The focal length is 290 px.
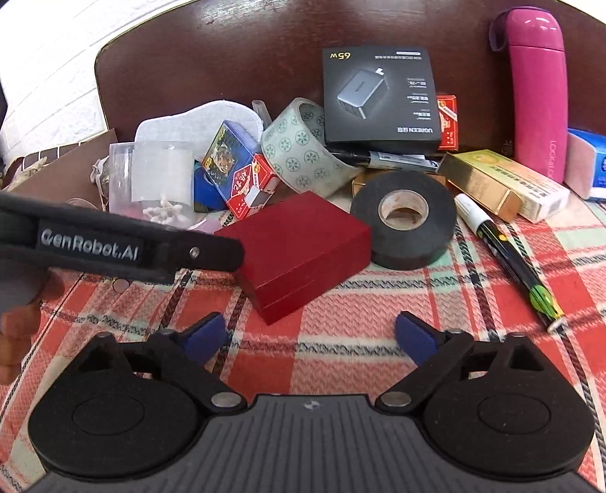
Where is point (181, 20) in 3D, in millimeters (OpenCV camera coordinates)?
(-149, -270, 246)

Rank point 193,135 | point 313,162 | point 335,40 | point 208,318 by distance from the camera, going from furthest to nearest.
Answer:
point 193,135
point 335,40
point 313,162
point 208,318

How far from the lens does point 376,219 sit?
19.6cm

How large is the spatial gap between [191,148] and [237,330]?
198 mm

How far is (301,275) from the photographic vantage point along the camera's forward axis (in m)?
0.161

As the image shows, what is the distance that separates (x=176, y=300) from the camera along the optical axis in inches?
7.48

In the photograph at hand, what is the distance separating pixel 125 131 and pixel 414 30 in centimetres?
39.8

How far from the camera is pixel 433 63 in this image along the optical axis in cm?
23.7

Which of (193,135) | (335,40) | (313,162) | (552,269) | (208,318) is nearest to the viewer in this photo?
(208,318)

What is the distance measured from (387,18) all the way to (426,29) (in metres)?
0.042

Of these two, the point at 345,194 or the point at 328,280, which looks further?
the point at 345,194

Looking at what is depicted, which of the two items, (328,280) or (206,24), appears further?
(206,24)

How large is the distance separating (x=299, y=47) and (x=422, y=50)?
0.420ft

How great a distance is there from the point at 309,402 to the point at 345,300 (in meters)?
0.120

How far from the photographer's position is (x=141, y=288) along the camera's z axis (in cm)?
20.7

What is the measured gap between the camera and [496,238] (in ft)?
0.561

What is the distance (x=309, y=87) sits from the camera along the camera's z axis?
0.916ft

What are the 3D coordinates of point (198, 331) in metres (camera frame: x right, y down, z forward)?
(-0.039, 0.032, 0.101)

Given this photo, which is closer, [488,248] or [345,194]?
[488,248]

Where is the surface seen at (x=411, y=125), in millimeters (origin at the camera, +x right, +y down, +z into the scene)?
(89, -100, 213)

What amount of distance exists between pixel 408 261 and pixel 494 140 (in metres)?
0.222

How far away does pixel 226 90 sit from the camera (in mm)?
294

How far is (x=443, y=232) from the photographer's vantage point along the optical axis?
0.578ft
